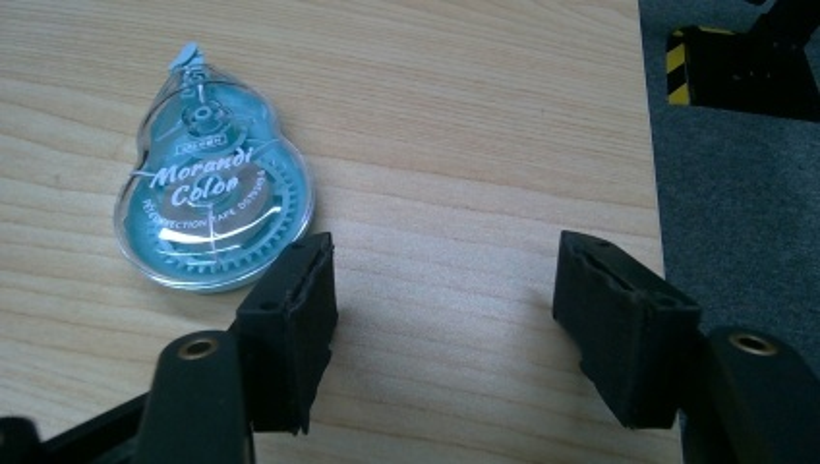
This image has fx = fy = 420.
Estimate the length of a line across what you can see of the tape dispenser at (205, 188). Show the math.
Real size ≈ 6.1 cm
Edges: (141, 269), (270, 107)
Size in the image = √((270 − 141)² + (269 − 107)²) = 207 px
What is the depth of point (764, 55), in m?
1.139
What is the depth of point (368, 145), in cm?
13.9
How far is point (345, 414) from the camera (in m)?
0.097
